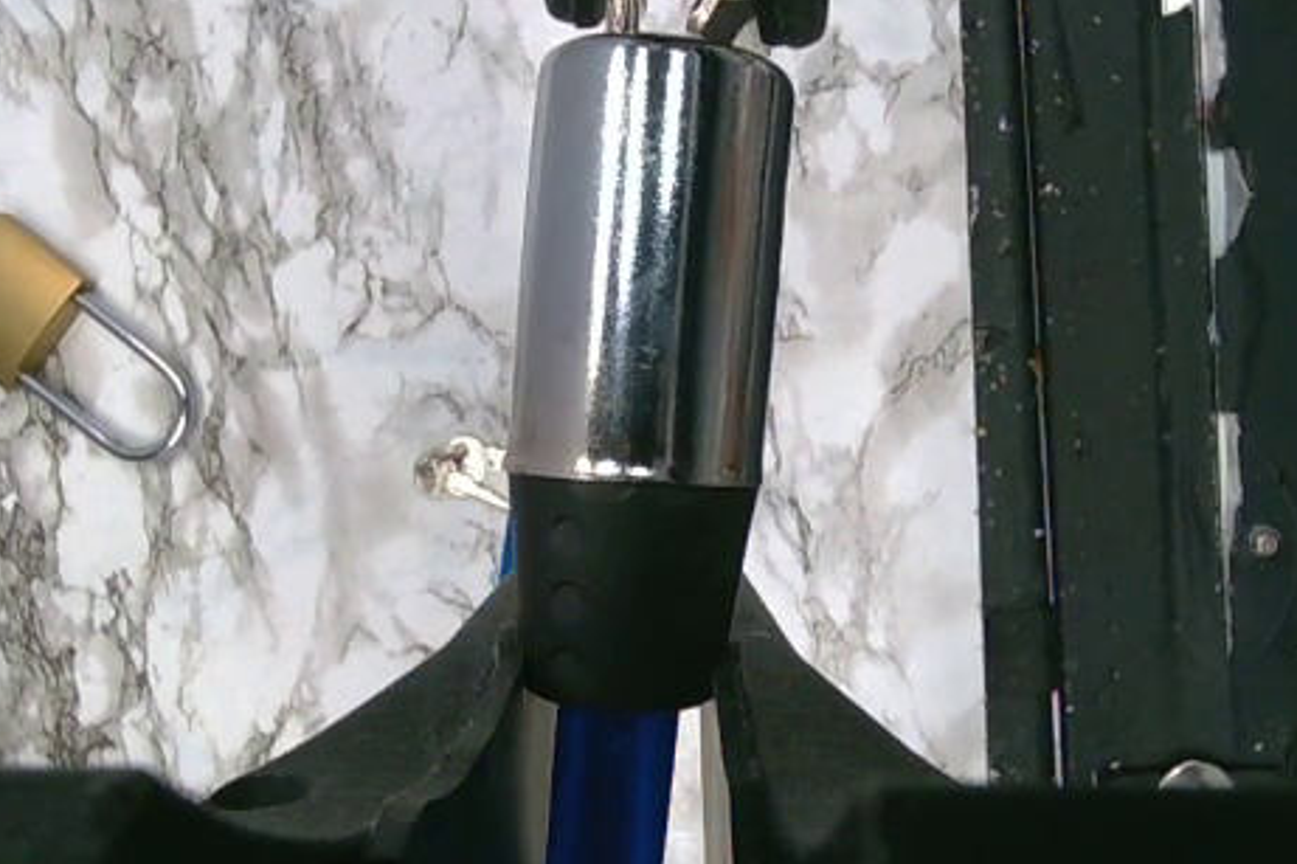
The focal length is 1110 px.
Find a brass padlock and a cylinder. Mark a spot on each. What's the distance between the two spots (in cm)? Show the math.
Brass padlock: pixel (9, 299), depth ≈ 43.8 cm
Cylinder: pixel (659, 144), depth ≈ 9.5 cm
Difference in the image plane ≈ 27.0 cm
Depth difference = 43.8 - 9.5 = 34.3 cm
Distance = sqrt(difference in the image plane^2 + depth difference^2) = sqrt(27.0^2 + 34.3^2) = 43.7 cm
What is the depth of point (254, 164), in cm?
44.0
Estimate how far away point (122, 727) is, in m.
0.46
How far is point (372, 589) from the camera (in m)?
0.45
